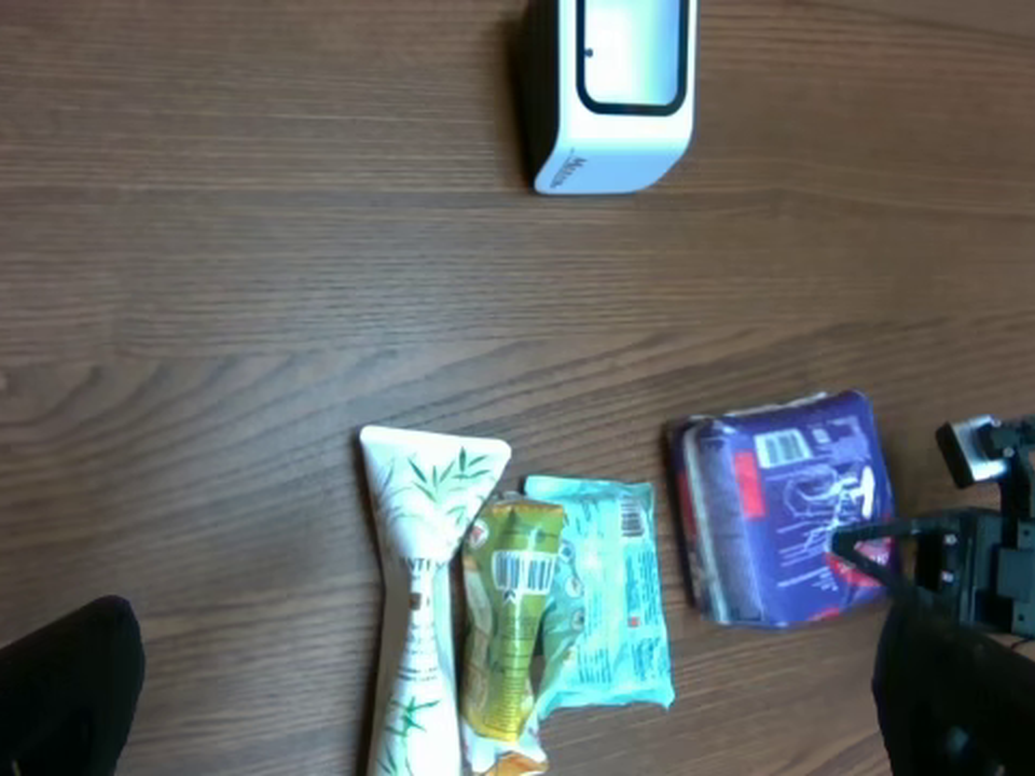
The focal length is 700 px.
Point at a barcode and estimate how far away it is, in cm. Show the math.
Pixel: (525, 570)
Endpoints: (494, 570), (552, 574)
Size in pixels = √((552 - 494)² + (574 - 570)²) = 58 px
True size ≈ 2.9 cm
Distance = focal length × true size / size in pixels = 700 × 2.9 / 58 = 35.0 cm
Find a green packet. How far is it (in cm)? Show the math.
Pixel: (606, 645)
Endpoints: (593, 482), (606, 704)
Size in pixels = √((606 - 593)² + (704 - 482)²) = 222 px
True size ≈ 12.0 cm
Distance = focal length × true size / size in pixels = 700 × 12.0 / 222 = 37.8 cm
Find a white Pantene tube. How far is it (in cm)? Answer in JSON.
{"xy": [434, 470], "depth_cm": 36.6}
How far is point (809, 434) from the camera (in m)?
0.417
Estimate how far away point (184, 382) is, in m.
0.353
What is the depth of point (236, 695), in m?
0.343
